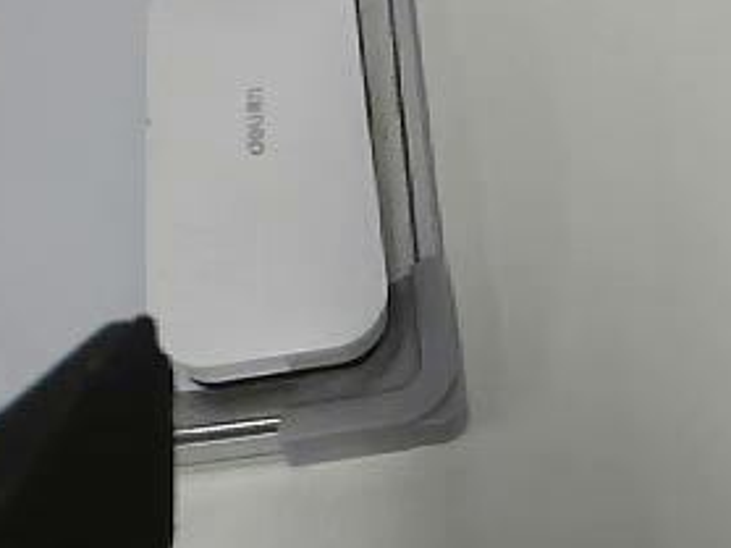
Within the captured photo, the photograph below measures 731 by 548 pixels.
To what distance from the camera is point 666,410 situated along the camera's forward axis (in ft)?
1.144

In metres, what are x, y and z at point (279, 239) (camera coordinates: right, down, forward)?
(-0.023, -0.009, 0.351)

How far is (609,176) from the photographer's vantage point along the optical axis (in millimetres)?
388

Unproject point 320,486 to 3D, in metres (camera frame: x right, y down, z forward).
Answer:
(-0.011, 0.055, 0.348)

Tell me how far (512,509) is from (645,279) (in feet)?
0.257

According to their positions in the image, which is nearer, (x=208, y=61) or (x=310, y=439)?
(x=310, y=439)

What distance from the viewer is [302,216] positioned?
1.166 ft

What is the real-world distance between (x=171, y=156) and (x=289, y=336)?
0.242 ft

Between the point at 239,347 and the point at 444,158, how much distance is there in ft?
0.328

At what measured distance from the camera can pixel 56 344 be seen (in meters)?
0.365

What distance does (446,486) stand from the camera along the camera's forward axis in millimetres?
345

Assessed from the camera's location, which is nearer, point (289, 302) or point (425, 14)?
point (289, 302)

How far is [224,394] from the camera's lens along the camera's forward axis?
1.147 ft

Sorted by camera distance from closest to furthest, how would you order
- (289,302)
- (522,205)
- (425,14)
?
(289,302)
(522,205)
(425,14)

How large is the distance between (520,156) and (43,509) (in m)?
0.311

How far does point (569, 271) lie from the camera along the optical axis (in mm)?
373

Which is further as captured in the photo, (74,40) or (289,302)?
(74,40)

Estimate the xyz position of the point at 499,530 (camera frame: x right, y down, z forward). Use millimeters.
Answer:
(35, 65, 337)

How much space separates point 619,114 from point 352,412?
0.434ft

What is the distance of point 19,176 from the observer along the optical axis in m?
0.395

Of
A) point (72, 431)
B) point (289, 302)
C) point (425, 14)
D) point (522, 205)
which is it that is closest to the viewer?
point (72, 431)

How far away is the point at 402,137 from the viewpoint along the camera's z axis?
1.288 feet

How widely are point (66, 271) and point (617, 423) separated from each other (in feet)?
0.522
